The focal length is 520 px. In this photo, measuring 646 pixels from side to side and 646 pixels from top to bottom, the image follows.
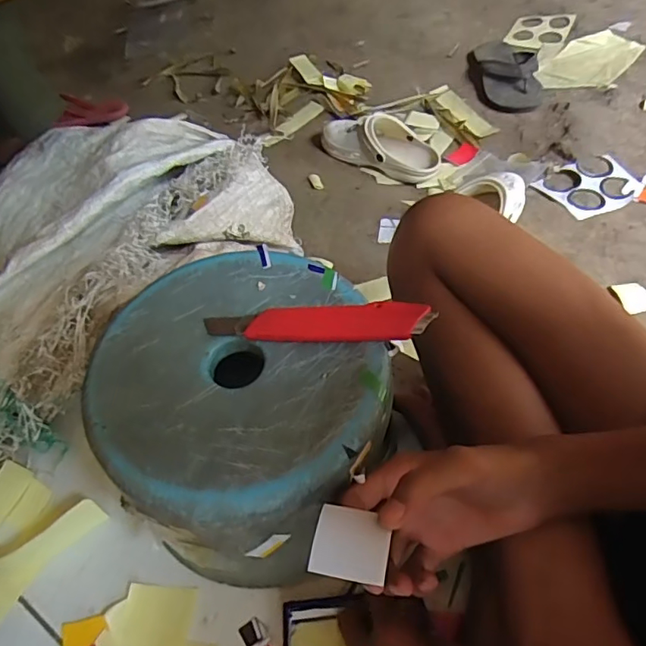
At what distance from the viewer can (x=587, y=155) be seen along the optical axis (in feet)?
2.916

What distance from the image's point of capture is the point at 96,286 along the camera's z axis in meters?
0.503

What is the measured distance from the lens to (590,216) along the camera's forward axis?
0.810 m

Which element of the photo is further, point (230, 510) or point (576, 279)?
point (576, 279)

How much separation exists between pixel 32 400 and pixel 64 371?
1.70 inches

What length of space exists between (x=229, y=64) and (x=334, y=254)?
2.585 feet

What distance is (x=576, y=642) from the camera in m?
0.317

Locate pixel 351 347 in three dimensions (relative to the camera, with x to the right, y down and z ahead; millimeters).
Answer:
(21, 18, 386)

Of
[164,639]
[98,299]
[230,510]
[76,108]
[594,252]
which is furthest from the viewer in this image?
[76,108]

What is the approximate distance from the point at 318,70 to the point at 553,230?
690mm

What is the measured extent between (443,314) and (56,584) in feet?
1.356

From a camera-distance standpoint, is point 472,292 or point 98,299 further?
point 98,299

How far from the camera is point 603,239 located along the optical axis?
0.781 m

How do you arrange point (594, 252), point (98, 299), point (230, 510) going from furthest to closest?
1. point (594, 252)
2. point (98, 299)
3. point (230, 510)

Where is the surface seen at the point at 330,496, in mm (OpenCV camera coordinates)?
(5, 114, 344)

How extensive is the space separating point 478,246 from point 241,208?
0.324 metres

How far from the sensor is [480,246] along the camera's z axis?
1.512 feet

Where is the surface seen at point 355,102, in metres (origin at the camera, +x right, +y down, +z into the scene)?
(0.069, -0.474, 1.127)

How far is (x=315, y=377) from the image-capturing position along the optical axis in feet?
1.243

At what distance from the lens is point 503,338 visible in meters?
0.447

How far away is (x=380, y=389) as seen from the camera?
0.365 metres

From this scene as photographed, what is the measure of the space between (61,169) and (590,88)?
0.968 m
